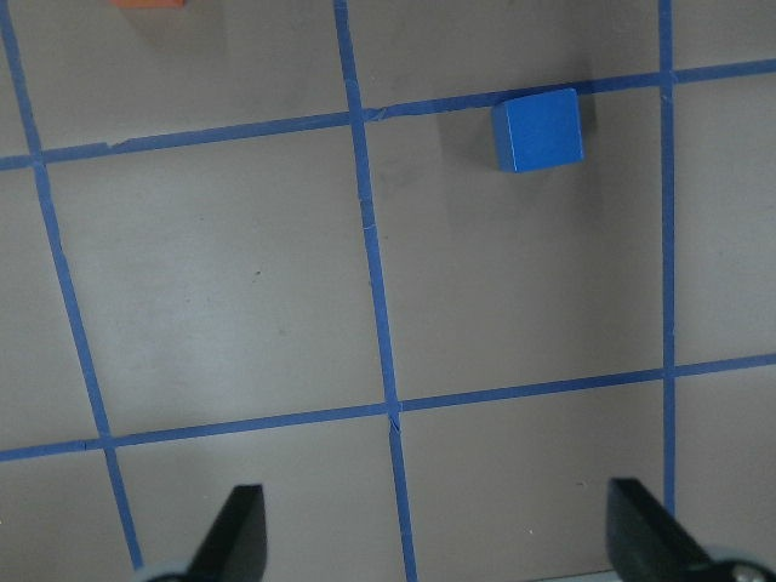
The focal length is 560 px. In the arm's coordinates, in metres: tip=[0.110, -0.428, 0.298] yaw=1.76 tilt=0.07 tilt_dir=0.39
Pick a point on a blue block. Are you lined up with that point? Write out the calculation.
Blue block: pixel (537, 130)
Going straight down, the gripper lands at: (401, 302)
Offset right in the image ≈ 0.094 m
Offset up in the image ≈ 0.130 m
Image right, in the arm's axes = (cos(yaw), sin(yaw)) = (cos(1.76), sin(1.76)) = (-0.188, 0.982)
Image up, in the arm's axes = (-sin(yaw), cos(yaw)) = (-0.982, -0.188)
Move = offset right · image right + offset up · image up = 0.094 · (-0.188, 0.982) + 0.130 · (-0.982, -0.188) = (-0.145, 0.068) m
Goal = tip + move = (0.110, -0.428) + (-0.145, 0.068) = (-0.035, -0.360) m
Length of the move = √((-0.145)² + 0.068²) = 0.160 m
Lined up (within 0.02 m)? 0.160 ≥ 0.02, so no
